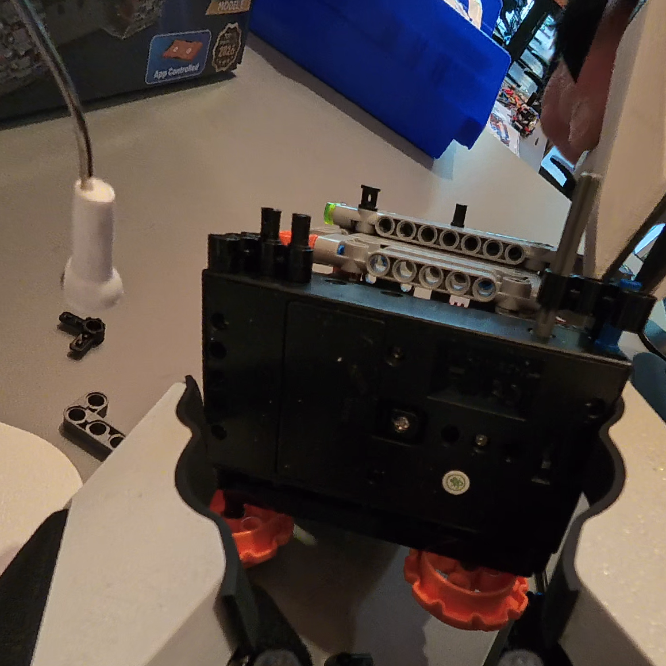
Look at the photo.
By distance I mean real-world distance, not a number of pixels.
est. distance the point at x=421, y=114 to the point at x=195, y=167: 0.240 m
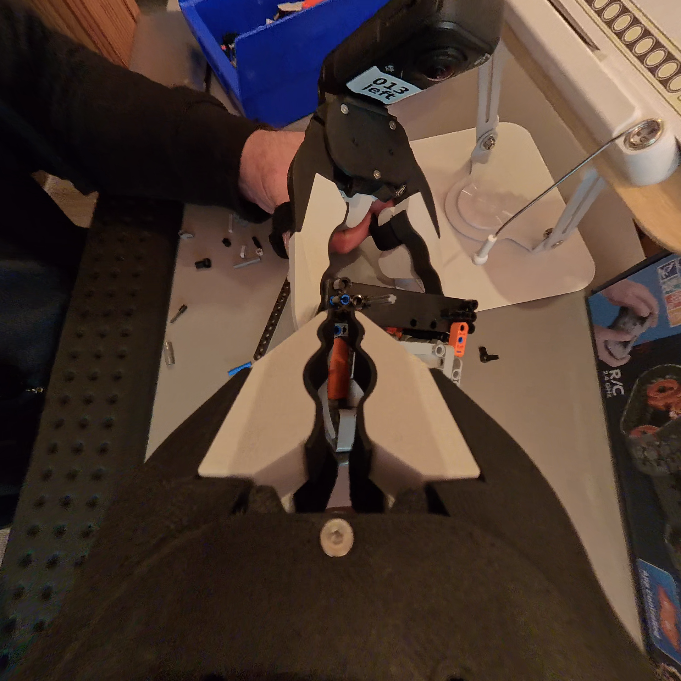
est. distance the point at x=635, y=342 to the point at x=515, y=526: 0.270 m
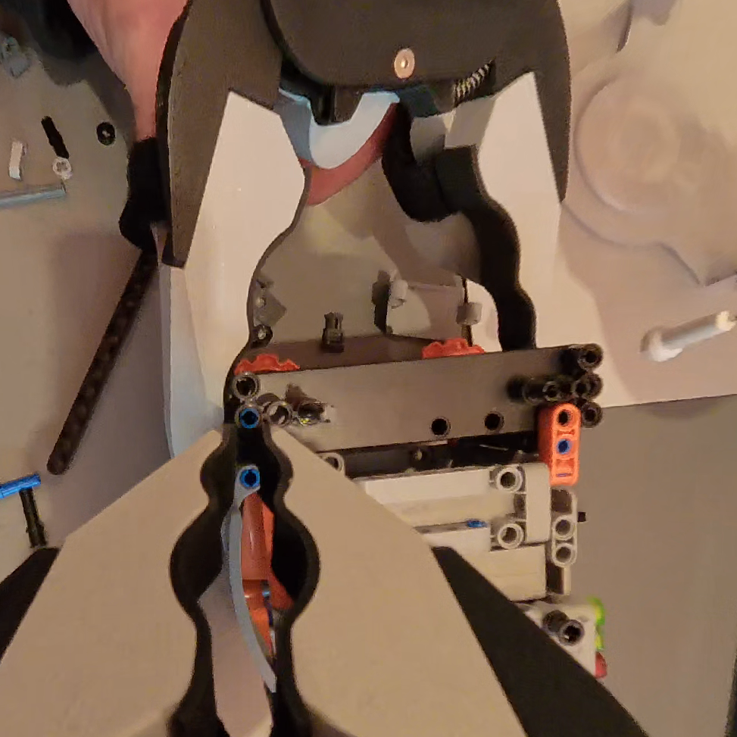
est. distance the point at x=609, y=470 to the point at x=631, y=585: 0.054 m
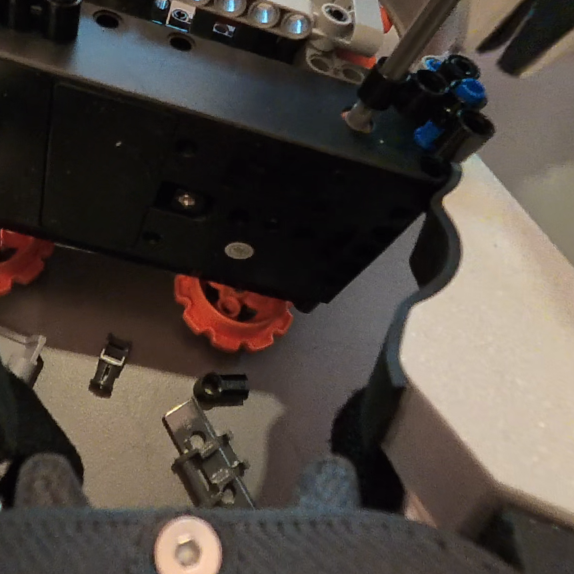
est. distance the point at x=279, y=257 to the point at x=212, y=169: 0.034 m
